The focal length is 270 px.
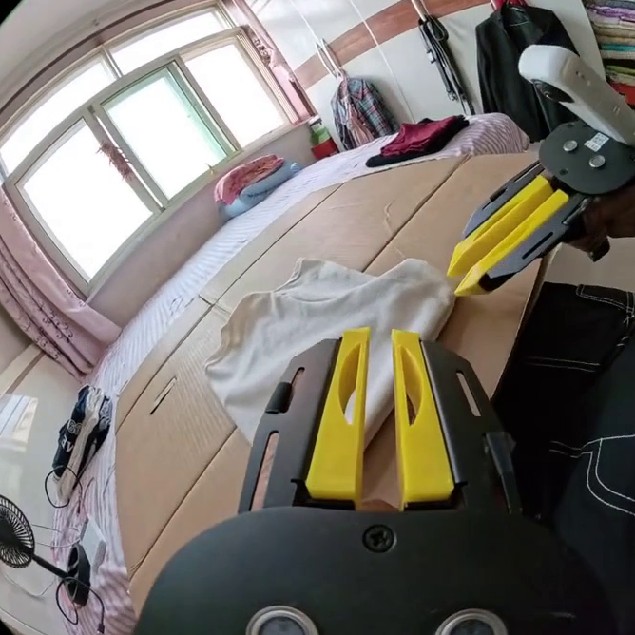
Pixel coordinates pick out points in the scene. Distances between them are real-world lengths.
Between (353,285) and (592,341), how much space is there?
35.4cm

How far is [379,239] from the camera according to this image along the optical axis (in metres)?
0.54

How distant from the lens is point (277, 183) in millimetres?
2275

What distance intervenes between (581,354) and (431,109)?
2.49m

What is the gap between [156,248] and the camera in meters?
2.34

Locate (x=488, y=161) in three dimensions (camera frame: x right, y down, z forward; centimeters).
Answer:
(43.4, -43.3, 55.5)

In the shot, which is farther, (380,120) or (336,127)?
(336,127)

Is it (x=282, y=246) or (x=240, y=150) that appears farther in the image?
(x=240, y=150)

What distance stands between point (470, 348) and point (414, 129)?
123.3cm

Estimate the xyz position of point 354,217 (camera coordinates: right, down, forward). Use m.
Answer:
(0.094, -0.277, 0.709)

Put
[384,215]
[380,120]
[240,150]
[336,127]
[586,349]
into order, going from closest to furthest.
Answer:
[586,349] → [384,215] → [380,120] → [336,127] → [240,150]

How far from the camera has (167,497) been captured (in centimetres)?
36.9

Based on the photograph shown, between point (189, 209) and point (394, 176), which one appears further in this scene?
point (189, 209)

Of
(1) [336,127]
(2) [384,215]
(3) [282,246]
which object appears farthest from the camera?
(1) [336,127]

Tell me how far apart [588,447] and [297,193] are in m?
1.80

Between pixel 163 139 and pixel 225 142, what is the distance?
726 mm

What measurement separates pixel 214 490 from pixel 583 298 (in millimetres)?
569

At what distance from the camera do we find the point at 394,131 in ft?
6.77

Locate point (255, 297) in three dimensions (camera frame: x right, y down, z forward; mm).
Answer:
(-128, -42, 550)

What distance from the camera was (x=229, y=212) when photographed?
2378mm

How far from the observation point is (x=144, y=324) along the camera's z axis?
5.407 feet

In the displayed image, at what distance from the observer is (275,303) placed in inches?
20.12

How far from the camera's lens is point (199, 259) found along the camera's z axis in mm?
1962
